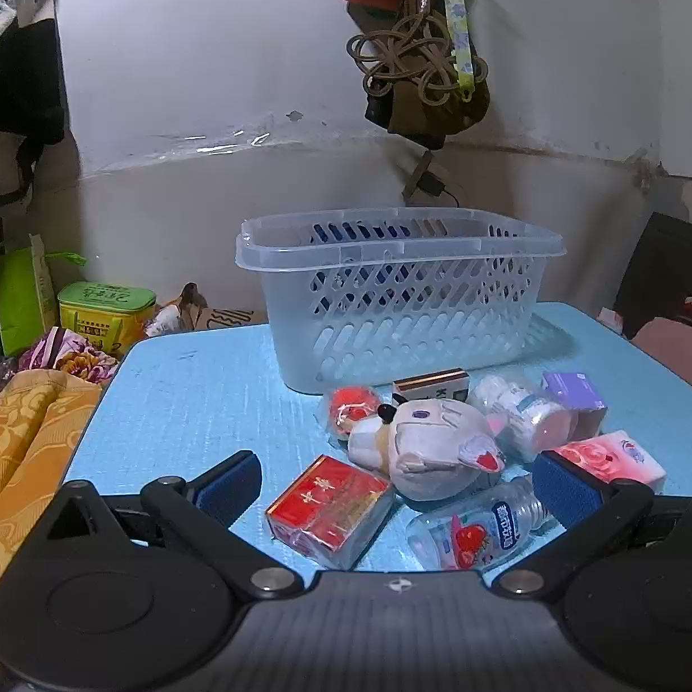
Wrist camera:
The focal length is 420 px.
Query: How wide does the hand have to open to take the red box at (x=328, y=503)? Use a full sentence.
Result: The real-world width of the red box at (x=328, y=503) is close to 2.1 in.
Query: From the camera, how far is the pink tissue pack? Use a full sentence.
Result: From where the picture was taken, the pink tissue pack is about 9.3 in away.
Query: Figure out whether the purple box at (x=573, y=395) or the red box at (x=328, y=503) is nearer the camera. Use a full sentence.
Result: Comparing the red box at (x=328, y=503) and the purple box at (x=573, y=395), the smaller distance from the camera belongs to the red box.
